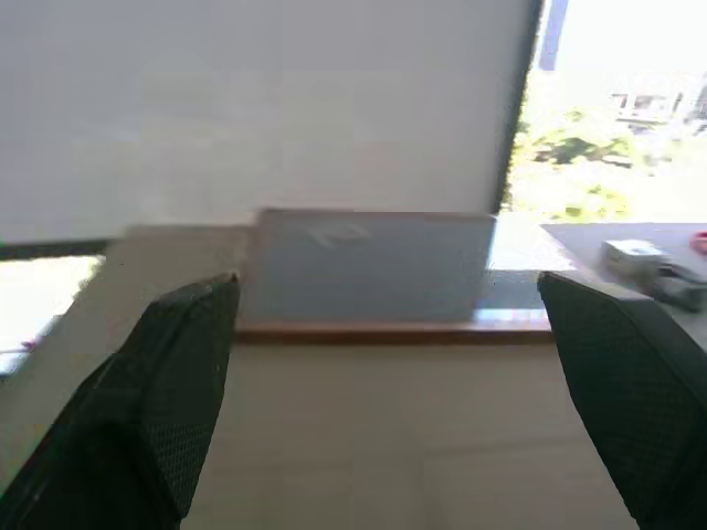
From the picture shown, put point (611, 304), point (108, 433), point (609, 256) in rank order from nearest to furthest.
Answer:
point (108, 433), point (611, 304), point (609, 256)

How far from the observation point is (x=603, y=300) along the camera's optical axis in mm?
78

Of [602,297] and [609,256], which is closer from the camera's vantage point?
[602,297]

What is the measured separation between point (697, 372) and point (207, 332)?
0.254 ft

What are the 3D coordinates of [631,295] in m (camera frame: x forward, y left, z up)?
(0.078, -0.050, -0.005)

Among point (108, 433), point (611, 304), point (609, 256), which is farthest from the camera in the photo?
point (609, 256)

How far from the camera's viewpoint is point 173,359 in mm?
66

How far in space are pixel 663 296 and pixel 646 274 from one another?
1.89 inches

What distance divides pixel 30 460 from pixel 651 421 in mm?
86

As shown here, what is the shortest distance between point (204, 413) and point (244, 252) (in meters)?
0.414

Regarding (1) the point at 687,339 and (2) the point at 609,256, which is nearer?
(1) the point at 687,339

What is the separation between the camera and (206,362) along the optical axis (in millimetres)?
78

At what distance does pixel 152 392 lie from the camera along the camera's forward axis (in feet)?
0.197

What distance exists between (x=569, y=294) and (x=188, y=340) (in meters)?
0.075

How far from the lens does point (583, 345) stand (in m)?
0.084

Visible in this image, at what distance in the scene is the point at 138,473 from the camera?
0.061 meters

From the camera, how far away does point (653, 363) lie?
0.066 metres

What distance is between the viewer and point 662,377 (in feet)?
0.210

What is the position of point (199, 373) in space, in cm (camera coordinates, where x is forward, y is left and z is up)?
(7.4, 2.6, -1.8)

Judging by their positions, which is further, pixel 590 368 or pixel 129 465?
pixel 590 368

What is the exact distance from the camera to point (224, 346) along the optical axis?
0.292ft

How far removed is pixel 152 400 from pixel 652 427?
0.074 meters

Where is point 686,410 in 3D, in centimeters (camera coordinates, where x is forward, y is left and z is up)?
(5.9, -4.6, -2.0)
